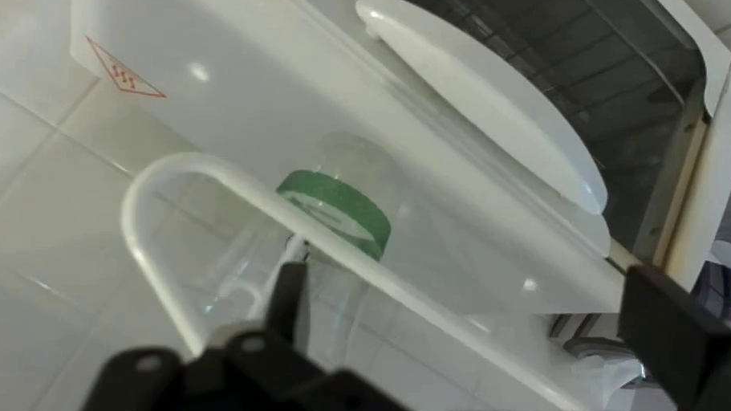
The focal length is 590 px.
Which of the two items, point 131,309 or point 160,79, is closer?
point 160,79

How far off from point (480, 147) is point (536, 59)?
0.167m

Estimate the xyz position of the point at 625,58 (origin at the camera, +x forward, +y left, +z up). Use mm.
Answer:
(361, -157, 89)

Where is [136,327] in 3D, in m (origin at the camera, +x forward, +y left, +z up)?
(0.470, 0.185, -0.098)

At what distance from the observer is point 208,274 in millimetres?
500

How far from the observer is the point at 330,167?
295mm

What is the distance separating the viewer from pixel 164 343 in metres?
0.476

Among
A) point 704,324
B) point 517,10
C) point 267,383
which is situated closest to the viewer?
point 267,383

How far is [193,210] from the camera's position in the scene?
50.7 cm

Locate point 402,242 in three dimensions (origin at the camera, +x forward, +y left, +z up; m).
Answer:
(0.393, -0.024, -0.024)

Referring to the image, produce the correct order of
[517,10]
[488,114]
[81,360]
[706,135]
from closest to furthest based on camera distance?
[488,114], [706,135], [517,10], [81,360]

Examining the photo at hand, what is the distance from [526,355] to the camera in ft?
2.011

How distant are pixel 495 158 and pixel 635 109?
17.4 cm

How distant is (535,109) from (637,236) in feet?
0.438

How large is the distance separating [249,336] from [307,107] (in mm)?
202

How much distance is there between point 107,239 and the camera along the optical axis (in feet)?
1.559

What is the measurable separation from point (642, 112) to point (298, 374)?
13.86 inches

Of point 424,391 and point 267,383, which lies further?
point 424,391

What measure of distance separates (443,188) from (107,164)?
12.36 inches

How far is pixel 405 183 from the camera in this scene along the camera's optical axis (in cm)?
31.5

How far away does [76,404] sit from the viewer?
1.448 ft

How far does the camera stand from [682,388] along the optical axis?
132 millimetres

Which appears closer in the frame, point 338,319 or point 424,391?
point 338,319
